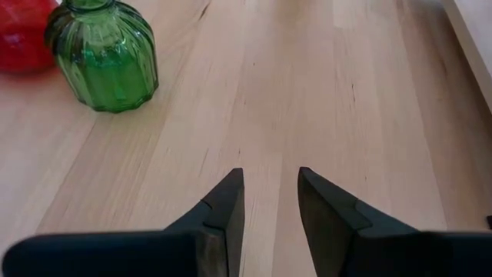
The gap from the gripper tips to the ribbed green vase is around 5.0 inches.
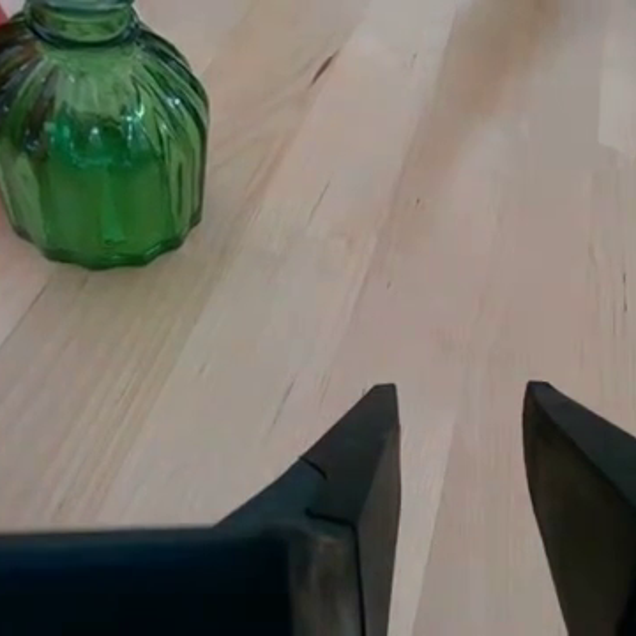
The gap from the gripper tips to the ribbed green vase is around 4.9 inches.
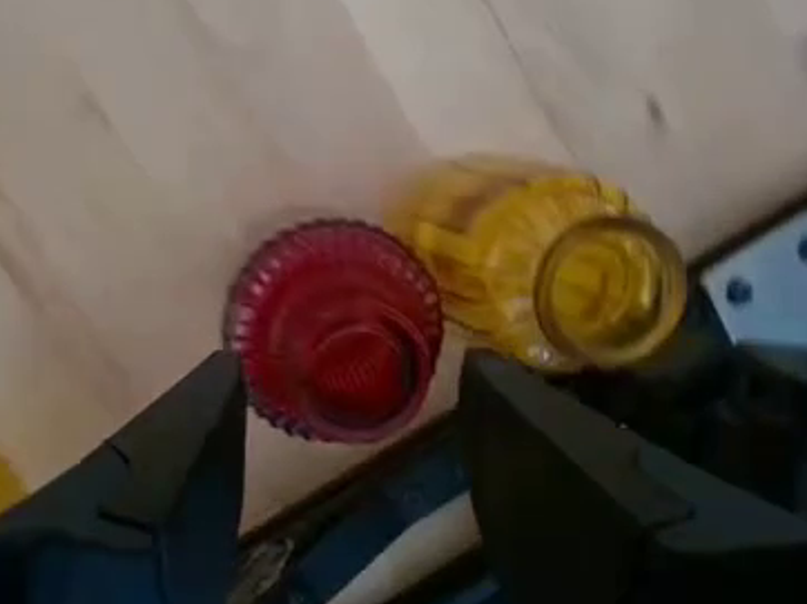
The gap from the gripper tips to the yellow vase is around 3.2 inches.
